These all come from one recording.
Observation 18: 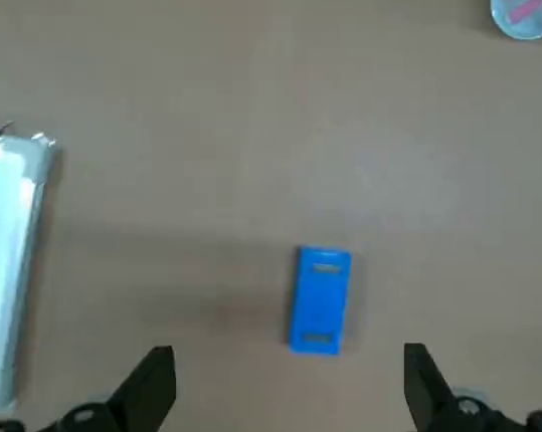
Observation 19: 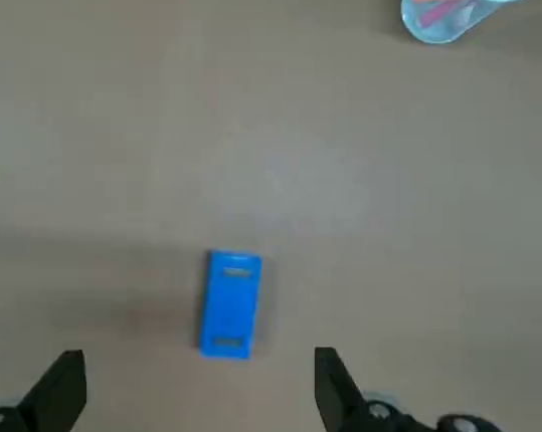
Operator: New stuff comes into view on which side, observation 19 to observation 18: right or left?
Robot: left
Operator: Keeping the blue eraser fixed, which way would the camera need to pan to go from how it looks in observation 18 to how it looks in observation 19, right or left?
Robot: right
